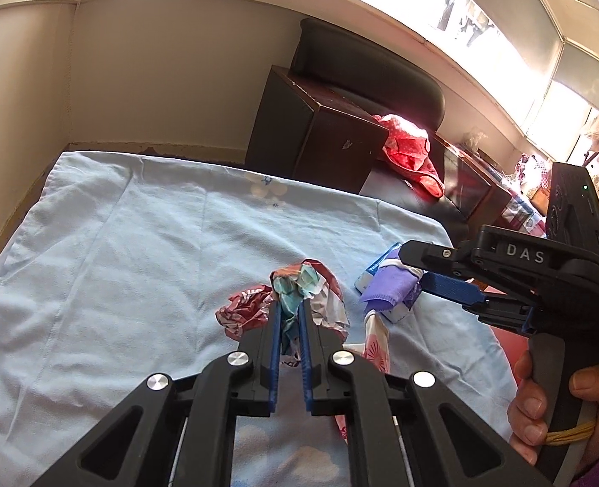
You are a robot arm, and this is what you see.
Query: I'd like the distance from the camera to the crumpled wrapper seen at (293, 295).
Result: 12.8 centimeters
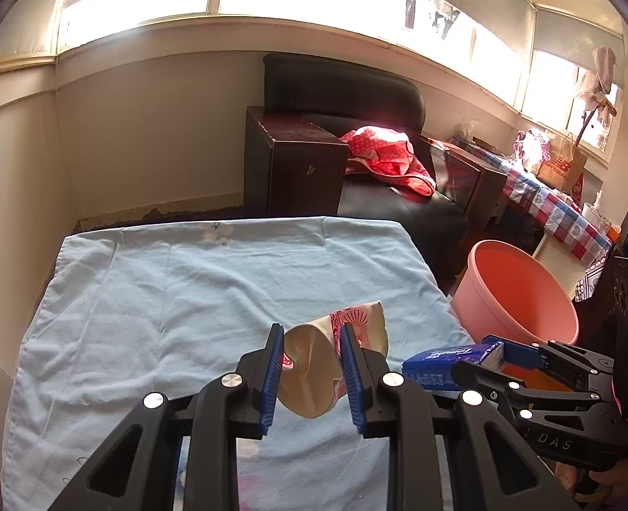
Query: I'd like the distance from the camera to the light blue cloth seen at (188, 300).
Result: 25.0 centimeters
